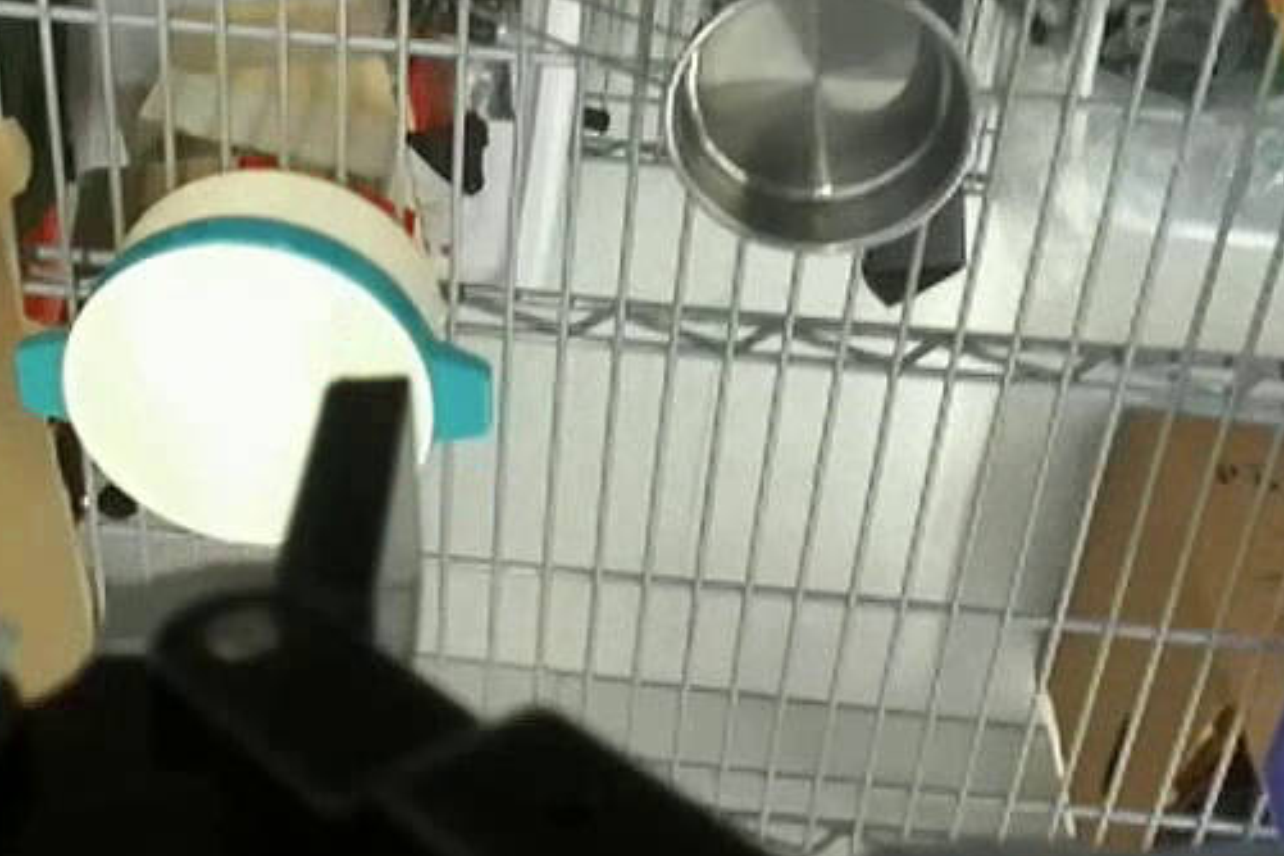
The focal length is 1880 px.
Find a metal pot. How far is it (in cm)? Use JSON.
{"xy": [818, 93], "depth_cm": 61.0}
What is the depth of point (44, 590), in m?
0.741
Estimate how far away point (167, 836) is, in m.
0.114
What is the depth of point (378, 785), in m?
0.094
